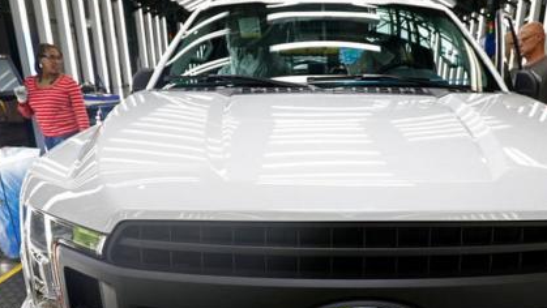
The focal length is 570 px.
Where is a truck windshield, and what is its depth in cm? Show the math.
Position in the image: (325, 47)
Edge pixels: (179, 47), (477, 55)
Size in pixels = √((477 - 179)² + (55 - 47)²) = 298 px
Actual size ≈ 147.6 cm
Distance = focal length · actual size / size in pixels = 570 · 147.6 / 298 = 282.3 cm
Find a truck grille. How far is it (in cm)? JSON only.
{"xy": [306, 268], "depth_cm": 142.4}
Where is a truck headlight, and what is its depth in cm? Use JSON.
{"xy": [48, 272], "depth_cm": 159.8}
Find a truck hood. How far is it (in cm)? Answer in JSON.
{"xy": [333, 159], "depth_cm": 156.8}
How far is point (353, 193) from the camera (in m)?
1.41
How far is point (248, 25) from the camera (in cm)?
289.7
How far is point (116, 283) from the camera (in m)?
1.42
